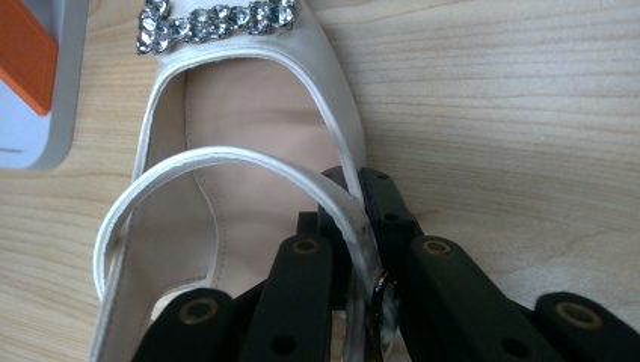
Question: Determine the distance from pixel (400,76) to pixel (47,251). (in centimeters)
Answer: approx 21 centimeters

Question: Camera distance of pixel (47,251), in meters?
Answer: The depth is 0.18 meters.

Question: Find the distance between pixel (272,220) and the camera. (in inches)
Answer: It's 6 inches away.

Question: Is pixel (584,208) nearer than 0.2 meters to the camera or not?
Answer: yes

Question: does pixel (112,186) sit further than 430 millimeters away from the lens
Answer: no

